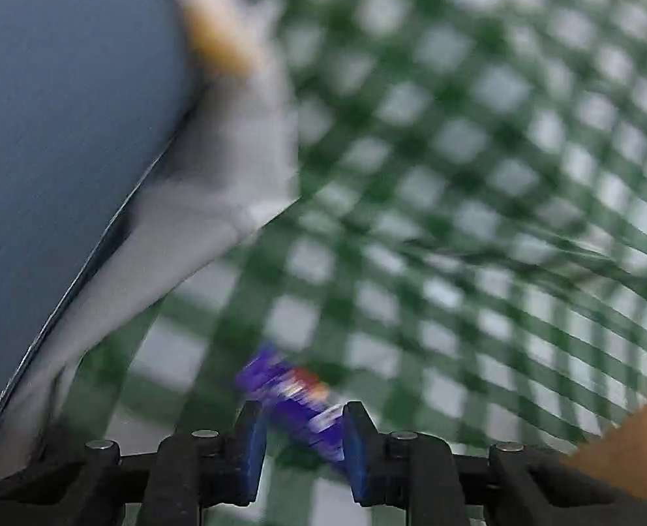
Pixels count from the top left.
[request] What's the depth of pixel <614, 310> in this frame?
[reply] Pixel <614, 310> sits about 19.5 inches away.
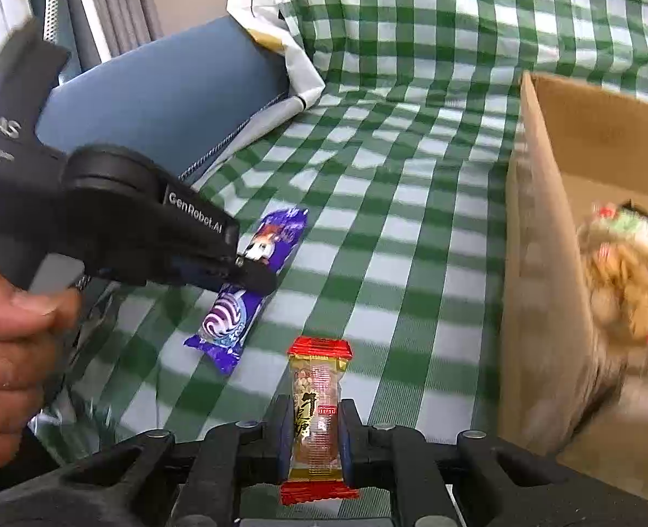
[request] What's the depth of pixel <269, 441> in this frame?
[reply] Pixel <269, 441> sits about 3.6 inches away.
